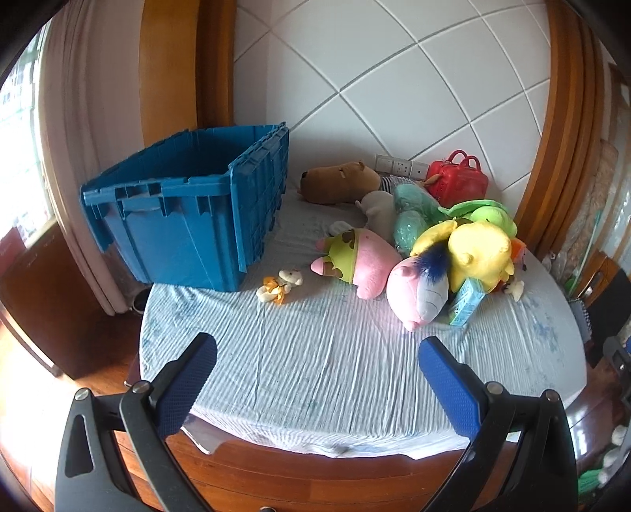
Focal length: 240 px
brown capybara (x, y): [339, 183]
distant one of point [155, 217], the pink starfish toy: pink starfish toy
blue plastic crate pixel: [189, 209]
